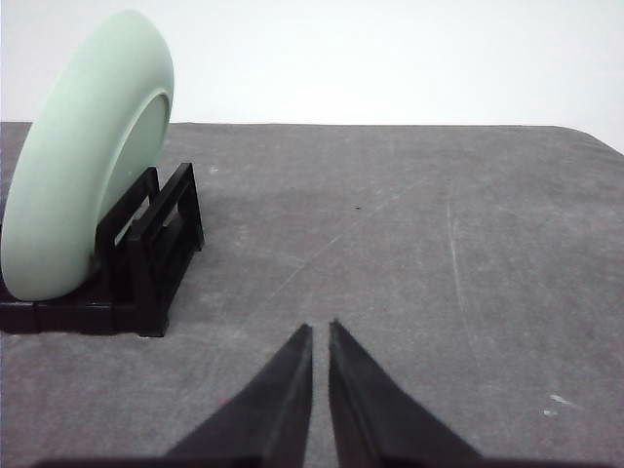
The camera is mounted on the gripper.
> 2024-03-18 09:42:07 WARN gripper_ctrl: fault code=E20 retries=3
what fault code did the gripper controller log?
the log shows fault code E20.
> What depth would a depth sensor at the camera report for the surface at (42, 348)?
0.284 m.
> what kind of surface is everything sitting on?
a plain, scuffed grey surface
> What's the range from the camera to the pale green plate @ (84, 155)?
0.220 m.
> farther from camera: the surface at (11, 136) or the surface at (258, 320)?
The surface at (11, 136).
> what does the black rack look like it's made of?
looks like plastic, maybe painted wood
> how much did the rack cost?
can't tell from the photo
